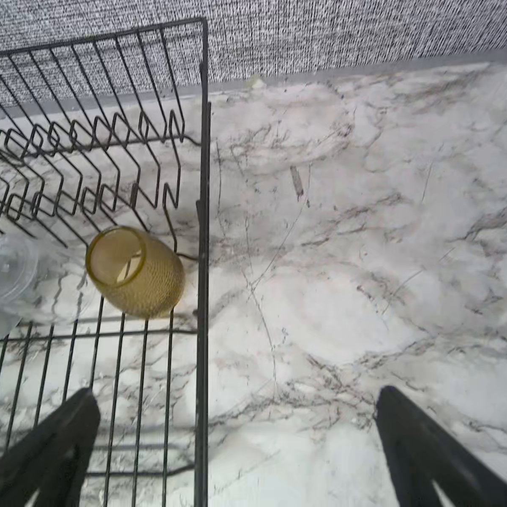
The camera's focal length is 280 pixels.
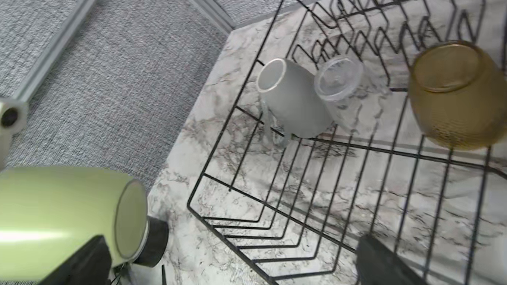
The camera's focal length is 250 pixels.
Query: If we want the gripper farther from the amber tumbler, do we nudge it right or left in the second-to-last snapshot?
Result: right
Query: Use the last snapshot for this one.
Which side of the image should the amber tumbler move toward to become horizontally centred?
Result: left
